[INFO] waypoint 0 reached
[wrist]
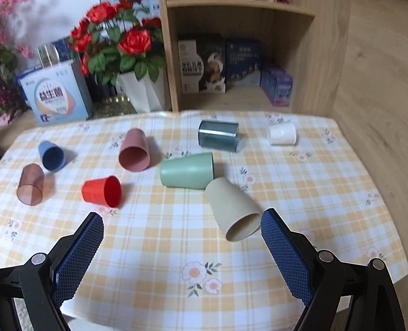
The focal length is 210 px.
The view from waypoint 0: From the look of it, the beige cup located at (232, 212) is 325 millimetres from the camera.
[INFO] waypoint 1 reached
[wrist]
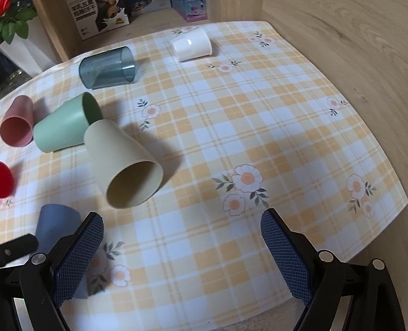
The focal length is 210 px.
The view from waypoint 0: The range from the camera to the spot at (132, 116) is 647 millimetres.
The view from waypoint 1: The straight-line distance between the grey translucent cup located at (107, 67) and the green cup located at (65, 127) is 139 millimetres.
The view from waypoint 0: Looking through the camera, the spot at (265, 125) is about 613 millimetres away.
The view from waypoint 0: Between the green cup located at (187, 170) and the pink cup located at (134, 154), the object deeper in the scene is the pink cup.
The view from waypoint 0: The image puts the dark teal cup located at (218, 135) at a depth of 494 millimetres.
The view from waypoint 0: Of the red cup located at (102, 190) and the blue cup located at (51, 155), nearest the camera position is the red cup.
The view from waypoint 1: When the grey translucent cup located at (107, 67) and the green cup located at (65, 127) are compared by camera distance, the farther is the grey translucent cup.
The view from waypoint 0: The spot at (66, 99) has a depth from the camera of 656 millimetres.
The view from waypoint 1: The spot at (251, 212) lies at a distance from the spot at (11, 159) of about 432 millimetres.
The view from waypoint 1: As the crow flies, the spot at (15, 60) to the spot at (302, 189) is 687 millimetres.
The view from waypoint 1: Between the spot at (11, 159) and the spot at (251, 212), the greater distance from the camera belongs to the spot at (11, 159).
